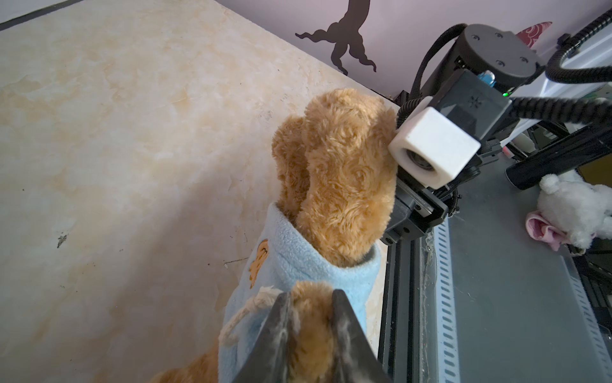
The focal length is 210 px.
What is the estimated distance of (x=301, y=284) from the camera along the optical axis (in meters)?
0.092

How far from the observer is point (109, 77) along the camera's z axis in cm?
35.6

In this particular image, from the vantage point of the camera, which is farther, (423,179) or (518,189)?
(518,189)

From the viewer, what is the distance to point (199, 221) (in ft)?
0.975

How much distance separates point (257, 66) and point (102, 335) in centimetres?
48.5

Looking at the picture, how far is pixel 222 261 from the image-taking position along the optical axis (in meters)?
0.283

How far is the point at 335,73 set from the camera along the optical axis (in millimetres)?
577

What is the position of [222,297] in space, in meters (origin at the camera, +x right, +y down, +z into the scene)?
(-0.108, 0.134, 0.265)

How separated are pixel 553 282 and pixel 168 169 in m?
0.783

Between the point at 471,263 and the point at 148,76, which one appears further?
the point at 471,263

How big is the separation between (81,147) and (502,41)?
0.469 metres

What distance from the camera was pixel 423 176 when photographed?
121 mm

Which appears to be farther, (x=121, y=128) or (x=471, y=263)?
(x=471, y=263)

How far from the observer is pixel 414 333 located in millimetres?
320

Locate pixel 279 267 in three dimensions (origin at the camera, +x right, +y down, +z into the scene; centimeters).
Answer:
(-1.8, 4.7, 12.6)

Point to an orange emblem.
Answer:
[257,265]

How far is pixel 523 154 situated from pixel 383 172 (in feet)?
2.755

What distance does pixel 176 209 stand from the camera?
29.5 cm
